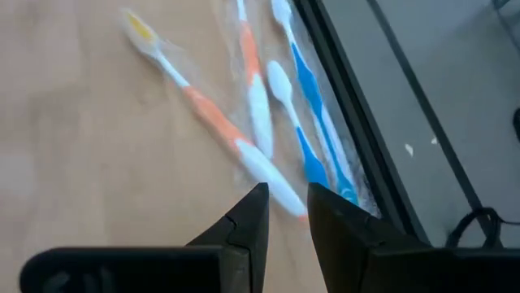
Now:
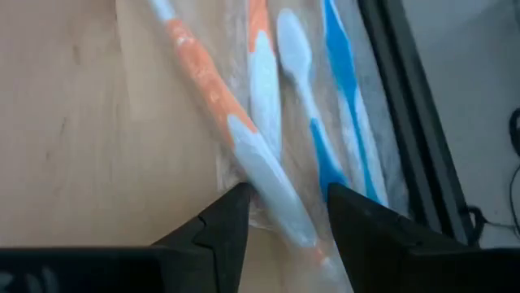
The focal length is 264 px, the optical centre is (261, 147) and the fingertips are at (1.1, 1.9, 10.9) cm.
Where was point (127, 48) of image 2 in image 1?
[171, 97]
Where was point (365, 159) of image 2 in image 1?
[333, 152]
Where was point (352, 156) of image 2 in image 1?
[324, 150]
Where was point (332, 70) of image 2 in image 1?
[305, 96]
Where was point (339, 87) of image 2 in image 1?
[310, 106]
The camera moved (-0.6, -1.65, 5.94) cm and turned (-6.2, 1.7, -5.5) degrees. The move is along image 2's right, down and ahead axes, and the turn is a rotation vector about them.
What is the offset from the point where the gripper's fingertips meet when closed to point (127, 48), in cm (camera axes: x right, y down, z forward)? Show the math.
Same point in image 1: (171, 97)
Lens distortion: small
With the camera's turn undone = (171, 97) rotated by (6.2, -1.7, 5.5) degrees = (166, 57)
Parallax in x = 166 − 127 = 39 px
Pixels from centre = 166 − 261 = -95 px
Depth = (focal length × move right − pixels from centre × move ahead) / parallax = (264 × (-0.6) − (-95) × 5.94) / 39 = (-158.4 − (-564.3)) / 39 = 405.9 / 39 = 10.4 cm
Right of the camera = (x − centre x) × depth / focal length = (127 − 261) × 10.4 / 264 = -5.3 cm
Down from the camera = (y − centre y) × depth / focal length = (48 − 147) × 10.4 / 264 = -3.9 cm
Offset = (right, down, depth) − fingertips = (-5.3, -3.9, 10.4) − (1.1, 1.9, 10.9) = (-6.4, -5.8, -0.5) cm
Would closing now pinch that exact spot? no
